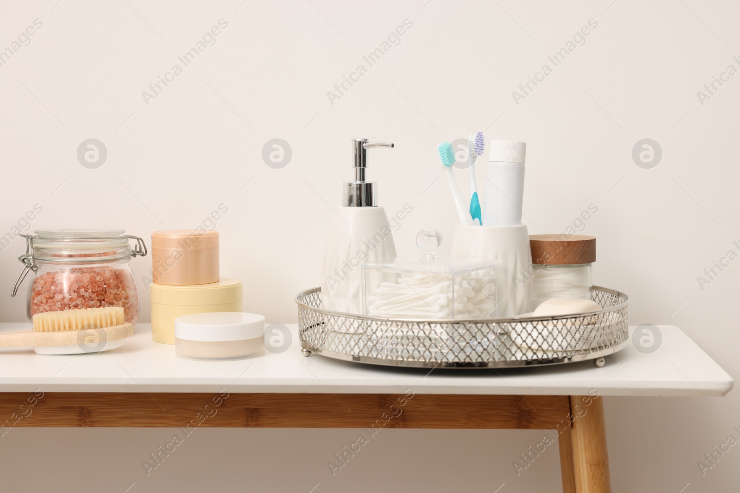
- the glass jar with clasp or the round metal tray at x=464, y=336 nearer to camera
- The round metal tray.
- how far is the white soap dispenser at x=355, y=238 from the glass jar with clasp at x=81, y=270 in real life
- About 31.2 centimetres.
- Verify: width of the glass jar with clasp > 7.9 centimetres? Answer yes or no.
- Yes.
- Determine whether the white soap dispenser is narrower than 20 centimetres. Answer yes or no.
- Yes.
- What depth would a depth sensor at the camera report for the white soap dispenser?
- About 90.9 centimetres.
